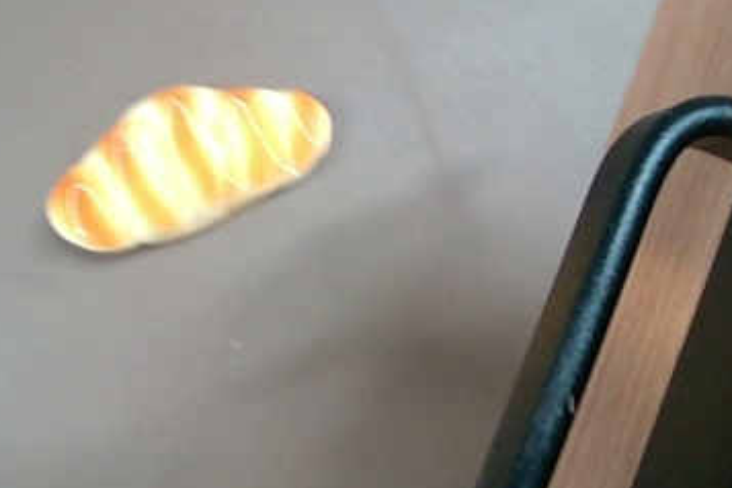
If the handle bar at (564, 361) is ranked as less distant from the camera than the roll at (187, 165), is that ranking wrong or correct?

correct

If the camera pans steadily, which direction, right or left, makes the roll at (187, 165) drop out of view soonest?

right

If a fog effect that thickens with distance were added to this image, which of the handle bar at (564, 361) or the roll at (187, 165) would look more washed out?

the roll

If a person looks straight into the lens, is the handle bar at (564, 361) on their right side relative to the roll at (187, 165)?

no

